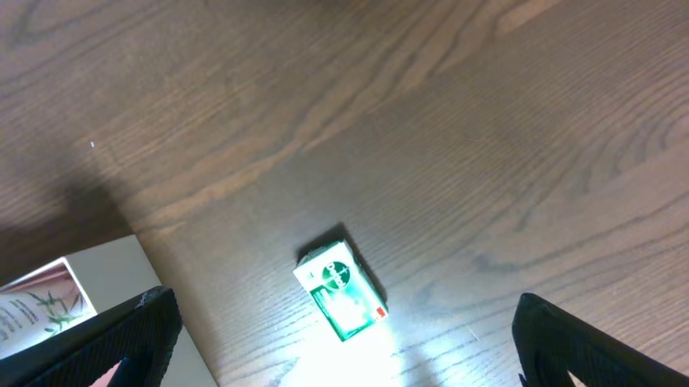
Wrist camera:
Left or right: where is the green packet relative to the jaws?
Answer:
left
tcp to the green packet along the approach axis, how far
Answer:
19.4 centimetres
